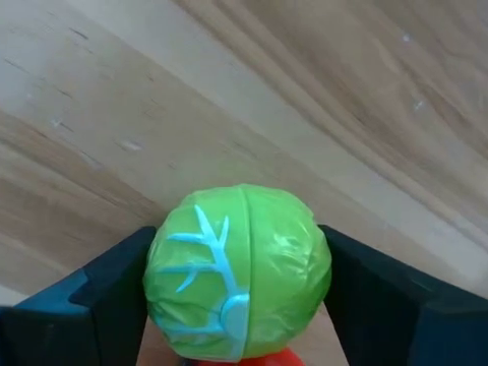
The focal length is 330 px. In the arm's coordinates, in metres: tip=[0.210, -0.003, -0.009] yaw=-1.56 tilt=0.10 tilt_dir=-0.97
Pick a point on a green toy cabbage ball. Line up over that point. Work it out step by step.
Green toy cabbage ball: at (237, 278)
Going straight down, the gripper lands at: (239, 240)
Offset right in the image ≈ -0.006 m
Offset up in the image ≈ 0.008 m (as if seen from straight overhead; perspective puts the point's pixel below the landing spot)
Image right, in the arm's axes = (cos(yaw), sin(yaw)) = (cos(-1.56), sin(-1.56)) = (0.011, -1.000)
Image up, in the arm's axes = (-sin(yaw), cos(yaw)) = (1.000, 0.011)
Move = offset right · image right + offset up · image up = -0.006 · (0.011, -1.000) + 0.008 · (1.000, 0.011) = (0.008, 0.006) m
Target = tip + move = (0.210, -0.003) + (0.008, 0.006) = (0.218, 0.003) m
Length of the move = √(0.008² + 0.006²) = 0.010 m
Lined up to begin with (within 0.02 m)? 0.010 < 0.02, so yes
